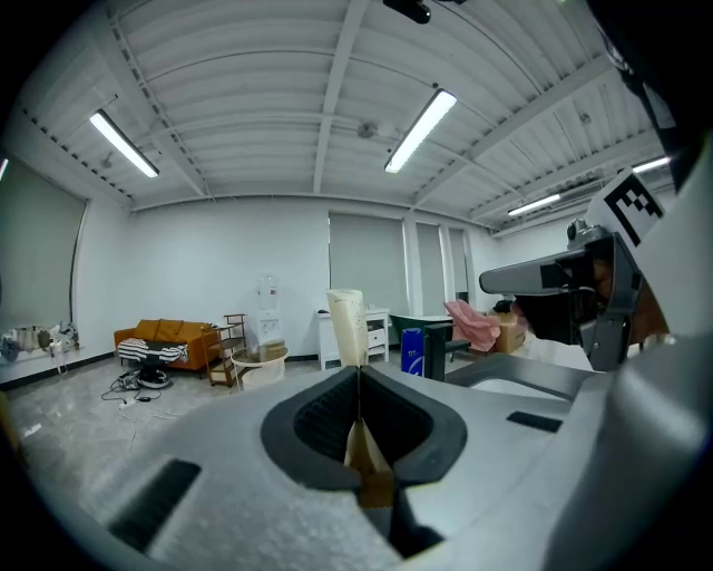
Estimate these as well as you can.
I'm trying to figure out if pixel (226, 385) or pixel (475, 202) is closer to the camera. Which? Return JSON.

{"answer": "pixel (226, 385)"}

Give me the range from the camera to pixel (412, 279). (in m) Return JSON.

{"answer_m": 3.23}

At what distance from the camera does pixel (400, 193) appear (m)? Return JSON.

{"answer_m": 3.01}

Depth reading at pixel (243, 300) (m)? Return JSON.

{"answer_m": 2.36}

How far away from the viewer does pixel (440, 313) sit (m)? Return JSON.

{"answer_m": 3.49}

